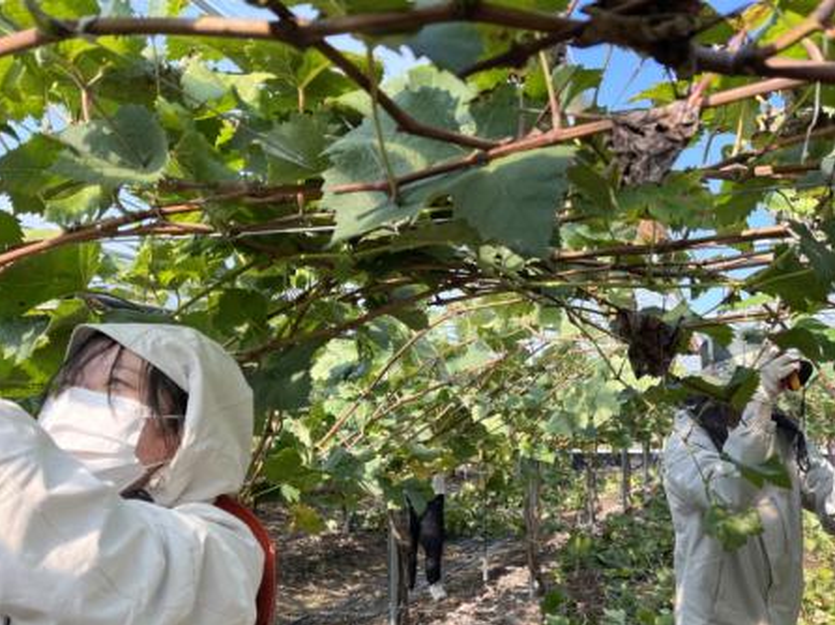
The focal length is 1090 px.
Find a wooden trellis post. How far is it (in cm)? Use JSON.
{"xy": [395, 618], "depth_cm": 408.7}
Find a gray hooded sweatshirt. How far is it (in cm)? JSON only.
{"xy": [766, 562], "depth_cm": 255.5}
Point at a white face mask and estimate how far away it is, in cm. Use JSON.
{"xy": [98, 433], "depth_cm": 140.0}
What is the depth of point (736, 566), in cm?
254.3
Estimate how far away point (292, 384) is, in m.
1.592
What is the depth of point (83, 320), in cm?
149.4
